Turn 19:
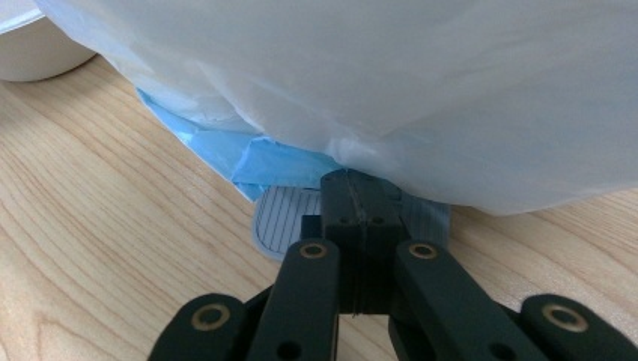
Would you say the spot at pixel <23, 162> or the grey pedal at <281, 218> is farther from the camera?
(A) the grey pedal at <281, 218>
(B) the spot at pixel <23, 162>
B
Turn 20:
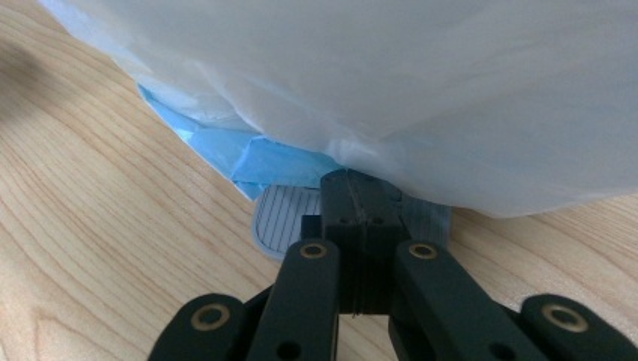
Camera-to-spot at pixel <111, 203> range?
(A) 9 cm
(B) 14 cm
B
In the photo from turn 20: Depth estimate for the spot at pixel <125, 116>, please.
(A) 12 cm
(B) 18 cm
B
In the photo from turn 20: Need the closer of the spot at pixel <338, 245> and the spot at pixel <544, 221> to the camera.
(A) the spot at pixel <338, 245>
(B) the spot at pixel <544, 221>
A
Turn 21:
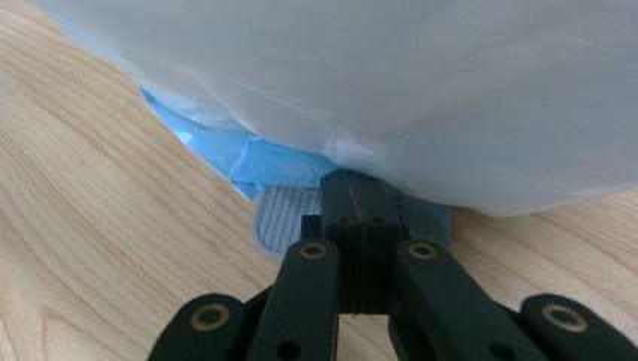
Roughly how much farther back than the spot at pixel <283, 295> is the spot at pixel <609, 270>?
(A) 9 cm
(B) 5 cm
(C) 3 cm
B
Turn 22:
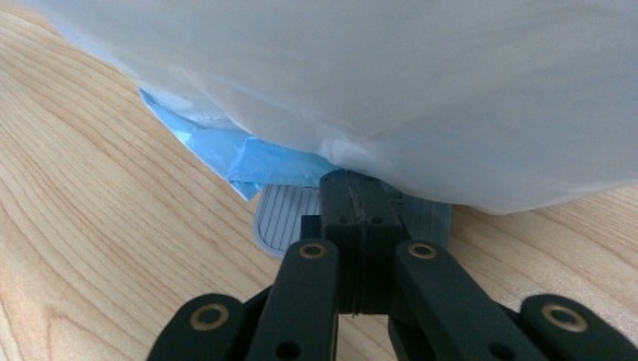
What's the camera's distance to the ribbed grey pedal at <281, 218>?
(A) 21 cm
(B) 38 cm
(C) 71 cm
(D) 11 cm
D
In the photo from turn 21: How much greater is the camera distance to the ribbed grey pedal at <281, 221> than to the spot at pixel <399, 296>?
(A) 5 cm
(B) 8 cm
A
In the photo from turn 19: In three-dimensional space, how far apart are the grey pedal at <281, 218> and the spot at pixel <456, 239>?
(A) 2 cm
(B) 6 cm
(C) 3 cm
B
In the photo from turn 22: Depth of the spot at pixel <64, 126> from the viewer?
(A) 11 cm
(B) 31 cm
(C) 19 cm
C
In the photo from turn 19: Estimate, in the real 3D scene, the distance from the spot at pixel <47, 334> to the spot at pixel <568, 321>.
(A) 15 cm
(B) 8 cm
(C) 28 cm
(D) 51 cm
A
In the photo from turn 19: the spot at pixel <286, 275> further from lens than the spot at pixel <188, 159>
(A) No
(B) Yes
A
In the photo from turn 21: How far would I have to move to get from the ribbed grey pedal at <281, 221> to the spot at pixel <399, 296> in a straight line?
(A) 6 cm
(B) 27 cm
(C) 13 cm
A
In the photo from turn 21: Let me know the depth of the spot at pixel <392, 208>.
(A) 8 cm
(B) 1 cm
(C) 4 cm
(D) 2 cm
A
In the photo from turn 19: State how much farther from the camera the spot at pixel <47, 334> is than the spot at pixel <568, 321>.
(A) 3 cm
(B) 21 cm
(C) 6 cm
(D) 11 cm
C
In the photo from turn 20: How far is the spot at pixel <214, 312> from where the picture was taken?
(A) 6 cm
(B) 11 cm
A
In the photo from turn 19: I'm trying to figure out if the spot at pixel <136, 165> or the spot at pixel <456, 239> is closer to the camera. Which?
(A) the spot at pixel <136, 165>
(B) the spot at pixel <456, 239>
B
